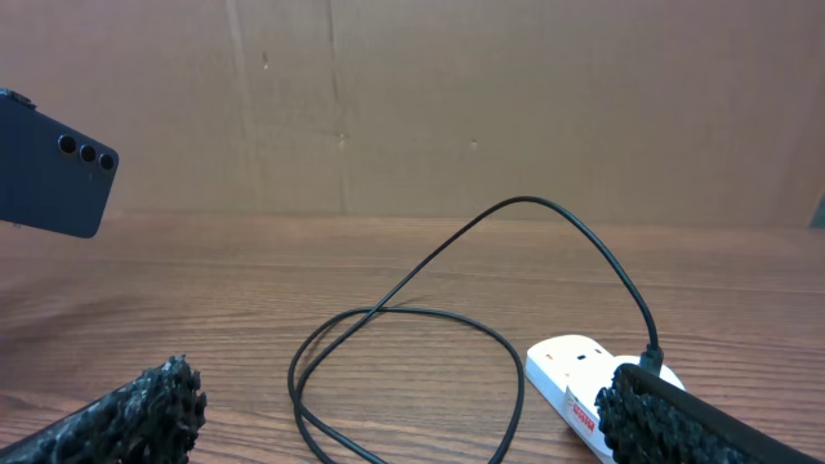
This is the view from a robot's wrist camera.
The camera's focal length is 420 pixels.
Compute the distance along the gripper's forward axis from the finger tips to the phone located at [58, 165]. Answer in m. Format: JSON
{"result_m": 0.212}
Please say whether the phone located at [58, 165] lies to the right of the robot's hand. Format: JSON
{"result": false}
